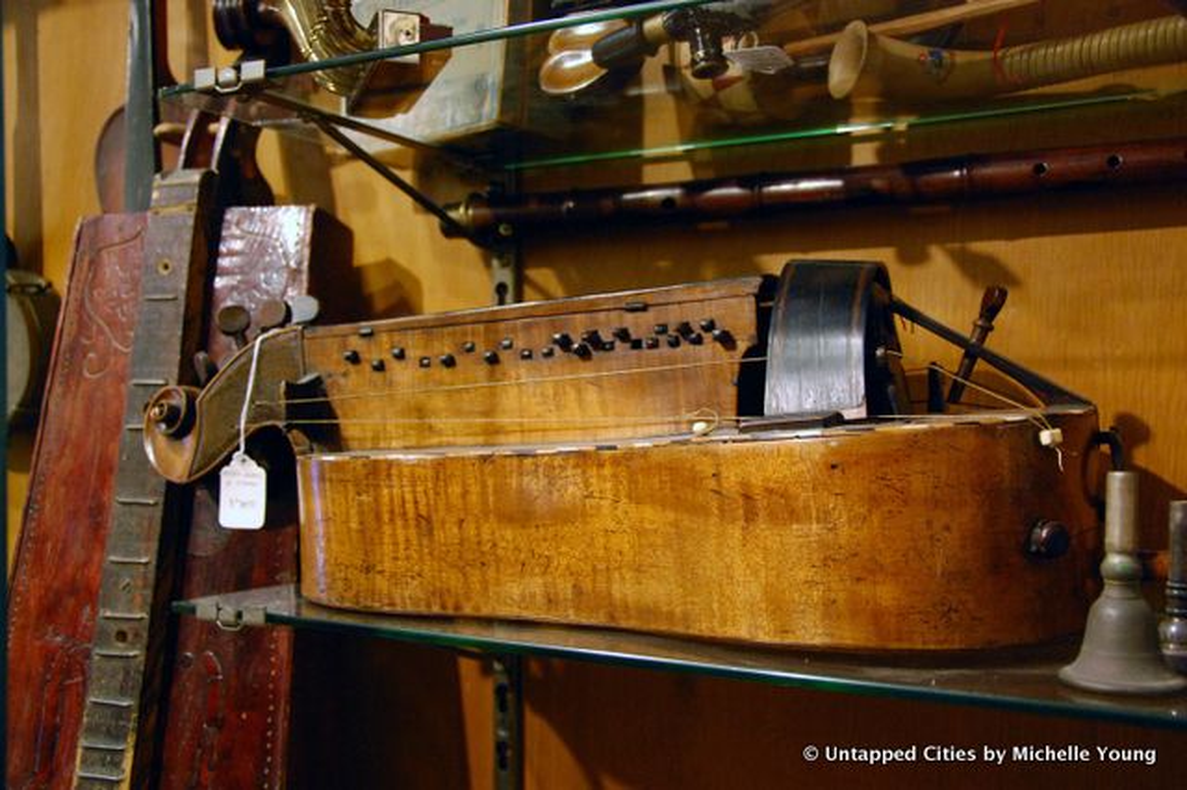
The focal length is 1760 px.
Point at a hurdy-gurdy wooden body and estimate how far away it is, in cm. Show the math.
Position in the image: (664, 470)
Edges: (153, 425), (1095, 514)
Apparent size = √((1095 − 153)² + (514 − 425)²) = 946 px
Actual size ≈ 58.3 cm
Depth = focal length × actual size ÷ apparent size = 1760 × 58.3 ÷ 946 = 108.5 cm
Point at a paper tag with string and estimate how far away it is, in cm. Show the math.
Position in the image: (243, 468)
Edges: (240, 527), (262, 332)
Apparent size = √((262 − 240)² + (527 − 332)²) = 196 px
Actual size ≈ 14.2 cm
Depth = focal length × actual size ÷ apparent size = 1760 × 14.2 ÷ 196 = 127.5 cm
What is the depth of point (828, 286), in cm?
109.1
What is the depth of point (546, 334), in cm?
118.6
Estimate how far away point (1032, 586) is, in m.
0.999
